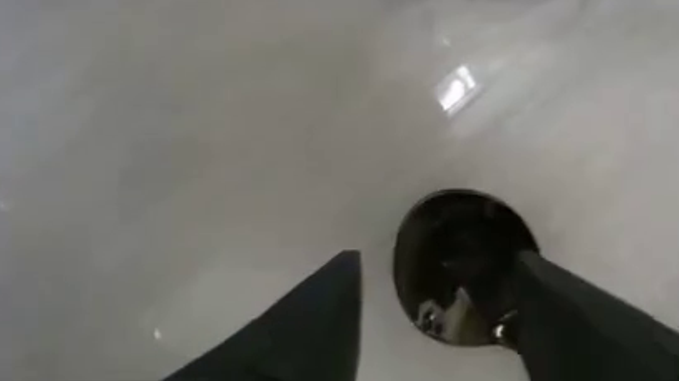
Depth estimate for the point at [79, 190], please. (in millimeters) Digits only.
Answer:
131
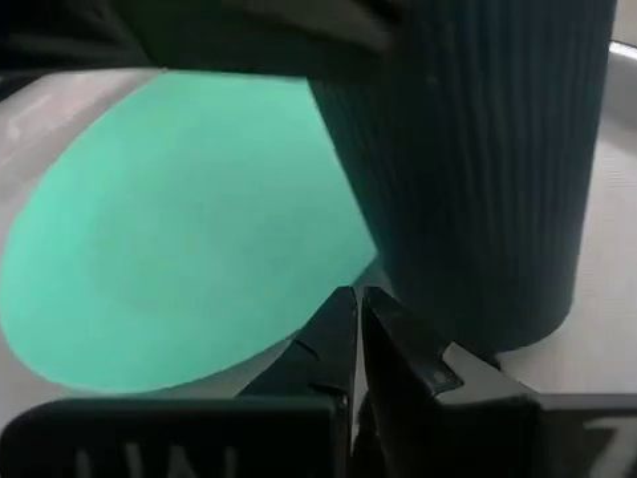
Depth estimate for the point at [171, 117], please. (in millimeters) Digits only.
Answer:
303
